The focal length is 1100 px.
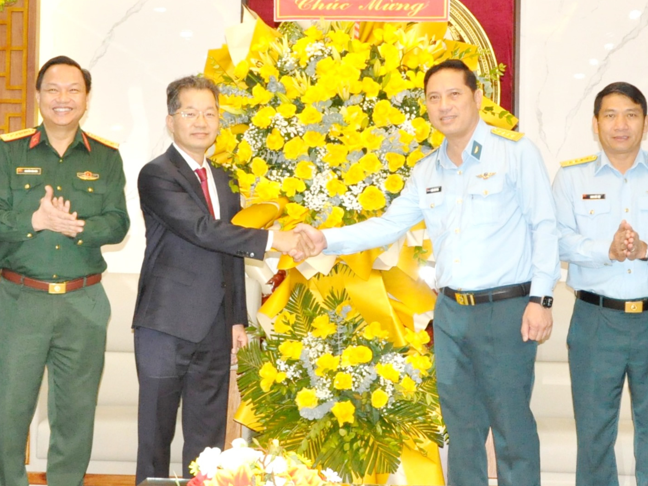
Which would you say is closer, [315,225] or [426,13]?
[315,225]

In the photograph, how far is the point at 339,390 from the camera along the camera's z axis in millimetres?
3567

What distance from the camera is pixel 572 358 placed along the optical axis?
12.8ft

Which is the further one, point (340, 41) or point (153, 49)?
point (153, 49)

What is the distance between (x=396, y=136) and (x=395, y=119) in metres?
0.15

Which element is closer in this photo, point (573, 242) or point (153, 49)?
point (573, 242)

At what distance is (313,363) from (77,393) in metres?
0.94

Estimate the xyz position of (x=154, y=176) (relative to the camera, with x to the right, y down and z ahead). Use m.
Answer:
(-0.60, -0.23, 3.87)

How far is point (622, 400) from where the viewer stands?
4866mm

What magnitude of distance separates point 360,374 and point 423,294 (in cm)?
42

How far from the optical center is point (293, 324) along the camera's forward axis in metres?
3.64

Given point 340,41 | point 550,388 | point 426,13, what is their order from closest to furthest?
point 340,41 → point 550,388 → point 426,13

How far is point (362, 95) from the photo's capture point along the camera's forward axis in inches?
139

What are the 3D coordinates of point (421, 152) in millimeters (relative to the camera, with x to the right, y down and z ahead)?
(328, -307, 3753)

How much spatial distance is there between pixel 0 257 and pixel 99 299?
39 centimetres

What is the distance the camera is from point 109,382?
15.6ft

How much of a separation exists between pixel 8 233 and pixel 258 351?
98cm

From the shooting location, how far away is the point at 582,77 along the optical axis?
5980 millimetres

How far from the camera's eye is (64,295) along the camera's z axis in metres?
3.91

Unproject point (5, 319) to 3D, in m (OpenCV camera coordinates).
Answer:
(-1.15, 0.27, 3.93)

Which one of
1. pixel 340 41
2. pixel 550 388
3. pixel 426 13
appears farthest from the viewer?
pixel 426 13

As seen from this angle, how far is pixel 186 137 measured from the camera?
3.85 metres

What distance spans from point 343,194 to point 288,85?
40cm
